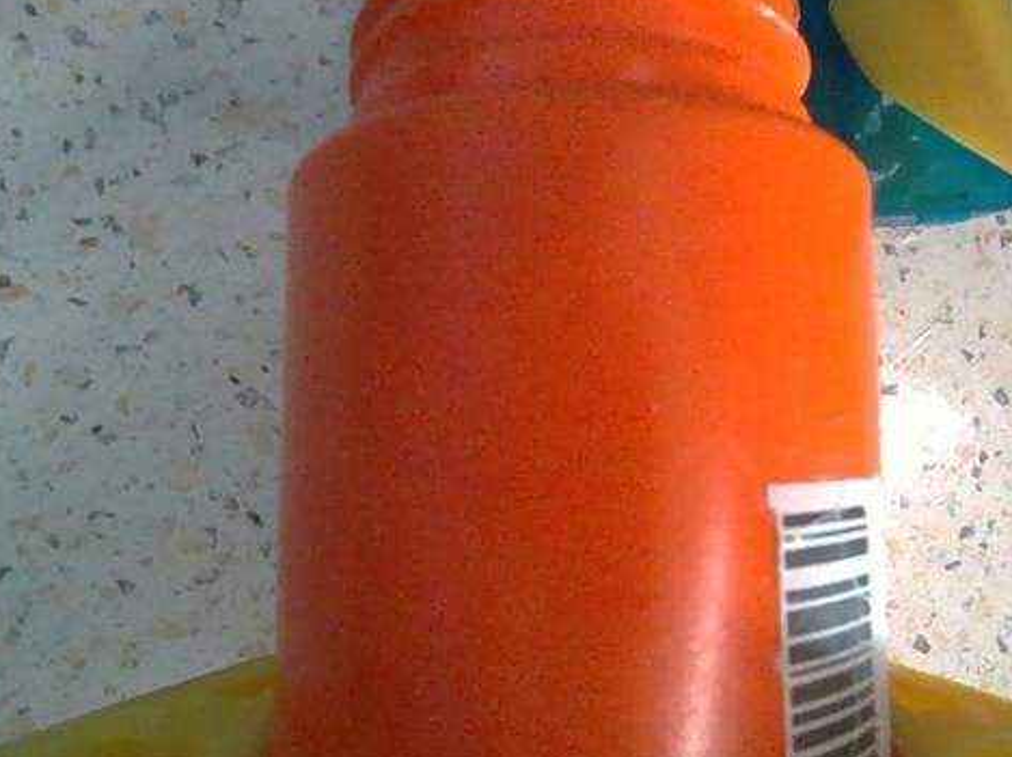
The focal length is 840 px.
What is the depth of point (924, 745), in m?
0.065
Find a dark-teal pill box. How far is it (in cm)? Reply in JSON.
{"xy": [924, 164], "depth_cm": 12.4}
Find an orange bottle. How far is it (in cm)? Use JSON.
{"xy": [579, 434], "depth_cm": 5.4}
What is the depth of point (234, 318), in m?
0.127
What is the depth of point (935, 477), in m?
0.149
